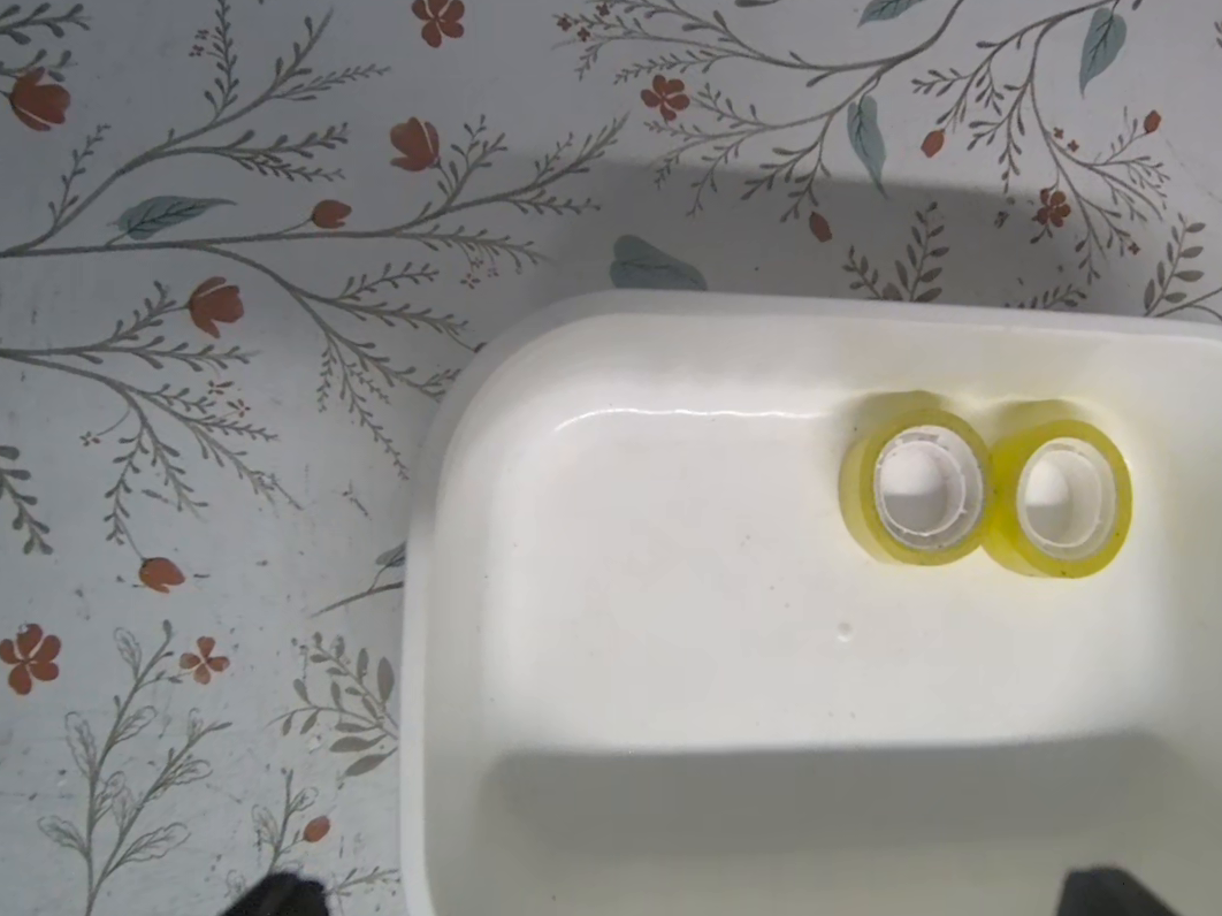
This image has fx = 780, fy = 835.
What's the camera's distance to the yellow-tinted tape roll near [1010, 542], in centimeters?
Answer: 24.3 centimeters.
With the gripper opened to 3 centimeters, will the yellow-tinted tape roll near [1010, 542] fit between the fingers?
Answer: No.
